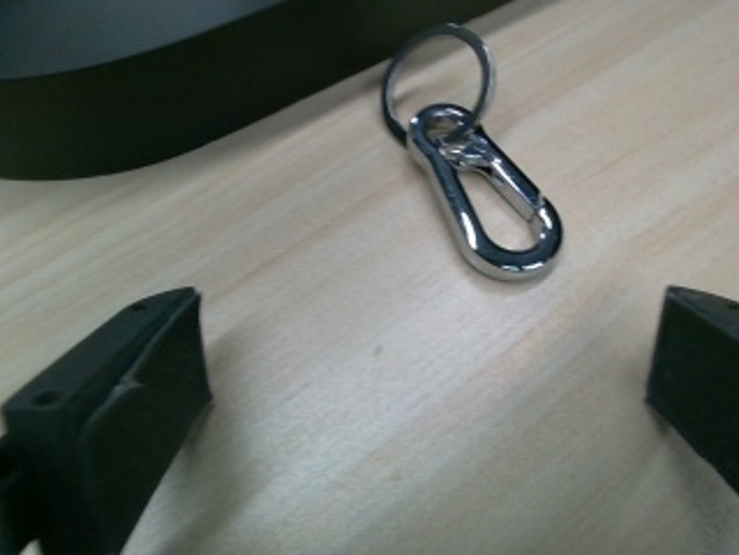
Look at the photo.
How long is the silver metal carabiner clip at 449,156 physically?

About 4.9 cm, I think.

